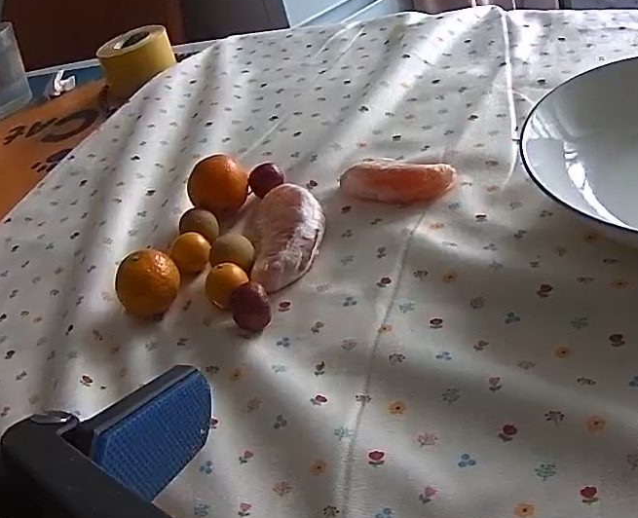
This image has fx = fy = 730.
[request] How far into the scene is the flowered cloth at pixel (517, 386), counting from the camera?
[reply] 31.1 cm
[request] quick check: the surface at (545, 322) or the surface at (461, 508) closer to cam?
[reply] the surface at (461, 508)
[request] Work out which of the surface at (431, 279) and the surface at (131, 203) is closer to the camera.
[reply] the surface at (431, 279)
[request] Depth ordering question: the surface at (192, 413) in front of the surface at (322, 401) relative to the camera?
[reply] yes
[request] the depth at the surface at (12, 504)?
[reply] 8.6 cm
